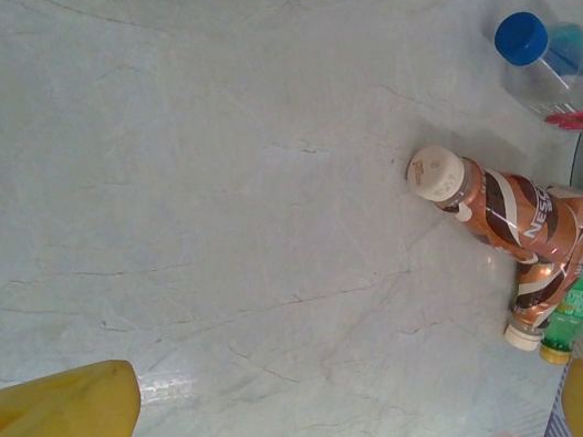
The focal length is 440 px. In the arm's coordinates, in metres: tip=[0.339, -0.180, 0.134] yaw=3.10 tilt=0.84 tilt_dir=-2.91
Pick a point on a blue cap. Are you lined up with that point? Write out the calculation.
Blue cap: at (521, 34)
Going straight down, the gripper lands at: (135, 261)
Offset right in the picture: about 0.240 m
Offset up in the picture: about 0.103 m
Picture right, in the arm's axes = (cos(yaw), sin(yaw)) = (cos(3.10), sin(3.10)) = (-0.999, 0.042)
Picture up, in the arm's axes = (-sin(yaw), cos(yaw)) = (-0.042, -0.999)
Move = offset right * picture right + offset up * picture up = 0.240 * (-0.999, 0.042) + 0.103 * (-0.042, -0.999) = (-0.244, -0.093) m
Target = tip + move = (0.339, -0.180) + (-0.244, -0.093) = (0.095, -0.273) m
Distance to move = sqrt((-0.244)^2 + (-0.093)^2) = 0.261 m
Lined up (within 0.02 m)? 0.261 >= 0.02, so no
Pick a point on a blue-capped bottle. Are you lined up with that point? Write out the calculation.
Blue-capped bottle: at (558, 76)
Going straight down, the gripper lands at: (135, 261)
Offset right in the picture: about 0.276 m
Offset up in the picture: about 0.079 m
Picture right, in the arm's axes = (cos(yaw), sin(yaw)) = (cos(3.10), sin(3.10)) = (-0.999, 0.042)
Picture up, in the arm's axes = (-sin(yaw), cos(yaw)) = (-0.042, -0.999)
Move = offset right * picture right + offset up * picture up = 0.276 * (-0.999, 0.042) + 0.079 * (-0.042, -0.999) = (-0.279, -0.067) m
Target = tip + move = (0.339, -0.180) + (-0.279, -0.067) = (0.060, -0.247) m
Distance to move = sqrt((-0.279)^2 + (-0.067)^2) = 0.287 m
Lined up (within 0.02 m)? 0.287 >= 0.02, so no
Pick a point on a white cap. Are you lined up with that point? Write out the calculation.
White cap: at (435, 170)
Going straight down, the gripper lands at: (135, 261)
Offset right in the picture: about 0.163 m
Offset up in the picture: about 0.021 m
Picture right, in the arm's axes = (cos(yaw), sin(yaw)) = (cos(3.10), sin(3.10)) = (-0.999, 0.042)
Picture up, in the arm's axes = (-sin(yaw), cos(yaw)) = (-0.042, -0.999)
Move = offset right * picture right + offset up * picture up = 0.163 * (-0.999, 0.042) + 0.021 * (-0.042, -0.999) = (-0.164, -0.014) m
Target = tip + move = (0.339, -0.180) + (-0.164, -0.014) = (0.175, -0.194) m
Distance to move = sqrt((-0.164)^2 + (-0.014)^2) = 0.165 m
Lined up (within 0.02 m)? 0.165 >= 0.02, so no
